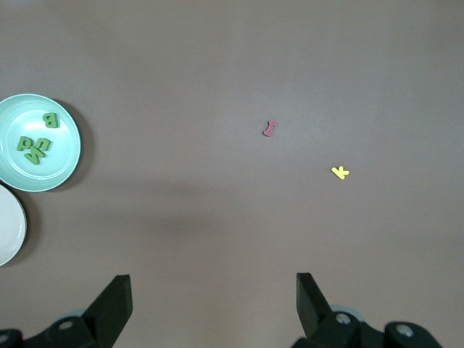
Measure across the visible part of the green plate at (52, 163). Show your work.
Real size ≈ 19.3 cm
Opposite edges: (40, 96), (40, 191)
Size in the image = 191 - 96 = 95 px
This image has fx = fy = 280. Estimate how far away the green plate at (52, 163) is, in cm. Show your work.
Depth = focal length × real size / size in the image = 280 × 19.3 / 95 = 56.9 cm
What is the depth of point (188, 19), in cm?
56.8
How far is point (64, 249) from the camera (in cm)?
61.1
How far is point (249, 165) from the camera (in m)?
0.596
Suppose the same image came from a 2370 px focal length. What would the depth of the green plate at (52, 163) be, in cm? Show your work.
Depth = focal length × real size / size in the image = 2370 × 19.3 / 95 = 481.5 cm
